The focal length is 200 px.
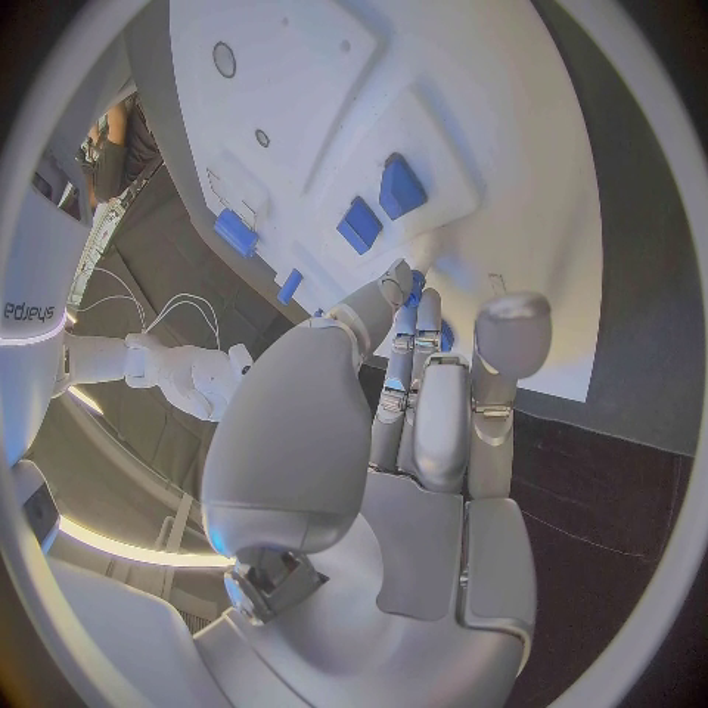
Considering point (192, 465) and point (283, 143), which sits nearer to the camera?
point (283, 143)

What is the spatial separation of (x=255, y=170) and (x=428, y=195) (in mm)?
145

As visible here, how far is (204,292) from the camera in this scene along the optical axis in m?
0.918

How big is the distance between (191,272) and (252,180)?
1.156m

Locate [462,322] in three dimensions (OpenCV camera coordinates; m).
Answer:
(0.081, -0.021, 0.142)

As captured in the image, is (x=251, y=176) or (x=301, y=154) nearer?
(x=301, y=154)

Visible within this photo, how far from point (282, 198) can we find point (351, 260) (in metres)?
0.077

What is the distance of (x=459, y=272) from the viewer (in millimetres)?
109

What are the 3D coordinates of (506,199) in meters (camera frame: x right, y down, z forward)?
(0.063, -0.053, 0.061)

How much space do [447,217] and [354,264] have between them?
0.327 ft

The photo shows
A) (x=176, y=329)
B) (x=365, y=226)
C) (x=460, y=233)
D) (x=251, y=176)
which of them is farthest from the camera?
(x=176, y=329)

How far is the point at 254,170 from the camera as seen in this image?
0.429 feet

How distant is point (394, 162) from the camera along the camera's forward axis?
2.79 inches

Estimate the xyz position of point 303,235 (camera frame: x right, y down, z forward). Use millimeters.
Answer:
(-53, -94, 179)

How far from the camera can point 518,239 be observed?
7.0 centimetres

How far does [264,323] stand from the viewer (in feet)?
3.447

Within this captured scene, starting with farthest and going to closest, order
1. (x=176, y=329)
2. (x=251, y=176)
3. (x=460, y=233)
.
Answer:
1. (x=176, y=329)
2. (x=251, y=176)
3. (x=460, y=233)

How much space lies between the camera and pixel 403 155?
70 millimetres

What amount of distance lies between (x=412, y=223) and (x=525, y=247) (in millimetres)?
60

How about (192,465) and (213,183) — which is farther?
(192,465)

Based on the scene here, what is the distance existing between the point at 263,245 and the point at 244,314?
909 mm

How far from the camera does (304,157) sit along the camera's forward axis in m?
0.100

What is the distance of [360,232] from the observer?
109 mm
